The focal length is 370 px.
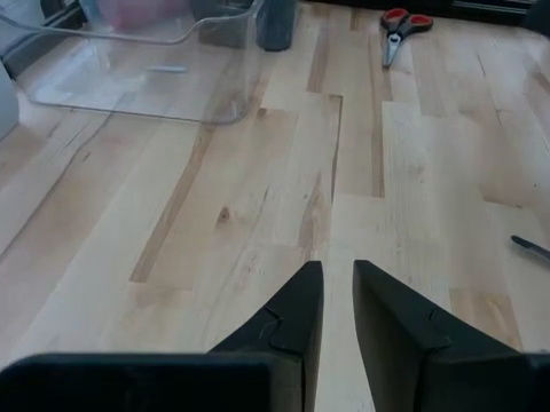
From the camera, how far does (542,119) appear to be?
39.3 centimetres

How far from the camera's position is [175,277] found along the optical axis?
0.259 meters

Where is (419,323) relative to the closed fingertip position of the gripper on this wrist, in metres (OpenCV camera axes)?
(0.007, 0.001, -0.043)

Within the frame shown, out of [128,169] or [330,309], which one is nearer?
[330,309]

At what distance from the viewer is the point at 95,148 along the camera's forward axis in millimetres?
350

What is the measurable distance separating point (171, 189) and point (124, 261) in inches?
2.89

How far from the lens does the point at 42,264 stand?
26.6cm

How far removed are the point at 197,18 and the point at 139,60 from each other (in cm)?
8.9

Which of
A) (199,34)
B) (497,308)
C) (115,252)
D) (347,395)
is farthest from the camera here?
(199,34)

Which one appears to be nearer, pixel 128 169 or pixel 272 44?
pixel 128 169

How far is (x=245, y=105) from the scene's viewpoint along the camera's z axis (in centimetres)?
39.9

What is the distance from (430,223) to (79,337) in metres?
0.258

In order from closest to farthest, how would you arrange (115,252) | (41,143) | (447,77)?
(115,252) → (41,143) → (447,77)

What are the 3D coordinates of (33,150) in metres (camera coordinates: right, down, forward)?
(-0.214, -0.049, 0.348)

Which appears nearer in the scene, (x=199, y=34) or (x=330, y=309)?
(x=330, y=309)

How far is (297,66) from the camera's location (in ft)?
1.500

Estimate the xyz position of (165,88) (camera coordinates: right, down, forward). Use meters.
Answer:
(-0.119, -0.128, 0.417)

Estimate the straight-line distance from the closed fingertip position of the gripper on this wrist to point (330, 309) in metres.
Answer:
0.143

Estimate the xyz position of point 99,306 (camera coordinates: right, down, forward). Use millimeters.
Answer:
(-112, 64, 245)

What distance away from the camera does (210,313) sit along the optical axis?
241 millimetres

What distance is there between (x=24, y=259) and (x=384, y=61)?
43.7 cm

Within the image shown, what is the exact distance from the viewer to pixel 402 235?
0.283 metres

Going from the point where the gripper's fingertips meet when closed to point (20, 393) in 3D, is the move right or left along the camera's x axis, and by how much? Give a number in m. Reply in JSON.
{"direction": "left", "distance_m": 0.044}

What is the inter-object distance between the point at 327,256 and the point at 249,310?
6.8 cm

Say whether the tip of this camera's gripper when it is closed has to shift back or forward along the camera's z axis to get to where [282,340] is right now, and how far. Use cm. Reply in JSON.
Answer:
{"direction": "back", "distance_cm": 4.7}

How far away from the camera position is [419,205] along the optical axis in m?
0.304

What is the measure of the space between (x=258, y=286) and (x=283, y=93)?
24.4 centimetres
